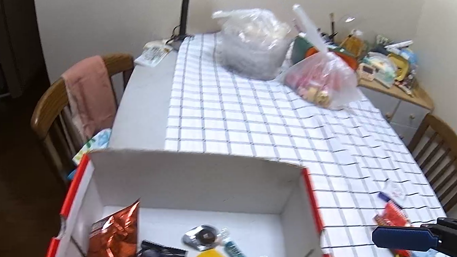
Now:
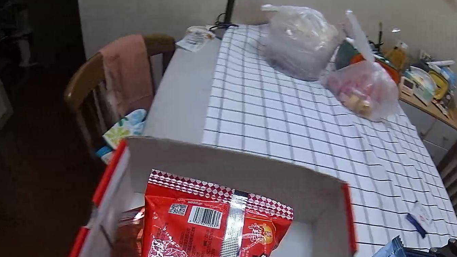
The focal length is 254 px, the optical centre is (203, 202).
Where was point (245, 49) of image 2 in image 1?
[202, 58]
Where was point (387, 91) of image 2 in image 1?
[344, 78]
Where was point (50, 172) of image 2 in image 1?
[28, 202]
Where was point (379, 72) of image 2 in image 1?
[334, 62]
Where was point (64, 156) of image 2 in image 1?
[40, 185]
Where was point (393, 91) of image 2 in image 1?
[351, 78]
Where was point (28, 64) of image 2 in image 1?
out of view
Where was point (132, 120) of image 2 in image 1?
[100, 140]
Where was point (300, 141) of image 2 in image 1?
[261, 138]
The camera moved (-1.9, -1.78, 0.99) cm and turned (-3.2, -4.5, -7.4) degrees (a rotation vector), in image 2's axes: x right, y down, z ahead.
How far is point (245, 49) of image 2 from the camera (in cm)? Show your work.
In image 1: (202, 58)
Lens distortion: too large to triangulate
Estimated depth: about 66.9 cm
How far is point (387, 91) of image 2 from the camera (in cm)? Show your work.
In image 1: (344, 78)
Lens distortion: too large to triangulate
Estimated depth: about 47.9 cm
